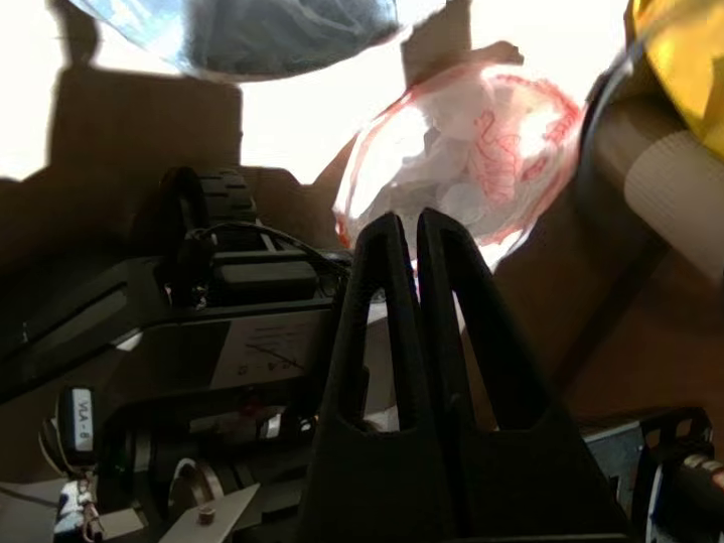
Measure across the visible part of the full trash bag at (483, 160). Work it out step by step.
Real size ≈ 25.0 cm
Opposite edges: (353, 142), (571, 173)
Size in pixels = sqrt((571 - 353)^2 + (173 - 142)^2) = 220 px
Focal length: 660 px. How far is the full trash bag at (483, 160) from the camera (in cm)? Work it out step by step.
Distance from the camera = focal length * real size / size in pixels = 660 * 25.0 / 220 = 75.0 cm
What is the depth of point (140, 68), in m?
0.617
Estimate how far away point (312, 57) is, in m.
0.363
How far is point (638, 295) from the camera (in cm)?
120.1
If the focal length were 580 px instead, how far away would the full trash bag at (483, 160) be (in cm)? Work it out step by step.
Distance from the camera = focal length * real size / size in pixels = 580 * 25.0 / 220 = 65.9 cm
